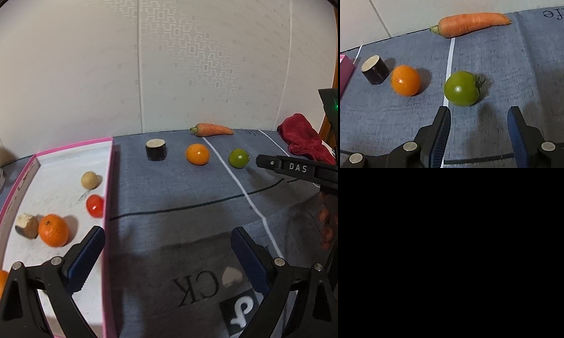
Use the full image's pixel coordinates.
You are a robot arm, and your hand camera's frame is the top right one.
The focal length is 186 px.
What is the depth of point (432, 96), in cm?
19.5
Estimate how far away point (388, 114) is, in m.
0.19
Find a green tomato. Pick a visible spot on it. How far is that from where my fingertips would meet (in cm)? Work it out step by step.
Where the fingertips would meet: pixel (480, 112), depth ≈ 12.9 cm
Green tomato: pixel (462, 88), depth ≈ 16.0 cm
Ahead = object depth − fingertip depth = 16.0 − 12.9 = 3.1 cm
Right of the fingertips ≈ -1.6 cm
Down from the fingertips ≈ -1.3 cm
Total distance = √(ahead² + right² + down²) = √(3.1² + (-1.6)² + (-1.3)²) = 3.7 cm
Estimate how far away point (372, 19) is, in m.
0.28
